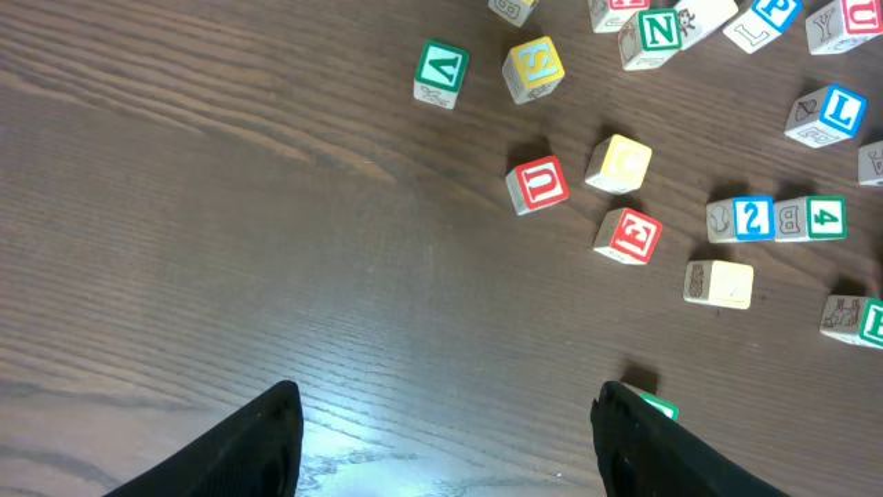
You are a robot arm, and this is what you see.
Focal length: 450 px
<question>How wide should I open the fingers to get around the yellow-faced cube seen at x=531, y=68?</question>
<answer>3.8cm.</answer>
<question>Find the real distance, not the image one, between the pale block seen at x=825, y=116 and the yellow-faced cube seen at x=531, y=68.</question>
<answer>21.3cm.</answer>
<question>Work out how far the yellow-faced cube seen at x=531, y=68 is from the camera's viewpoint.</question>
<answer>29.8cm.</answer>
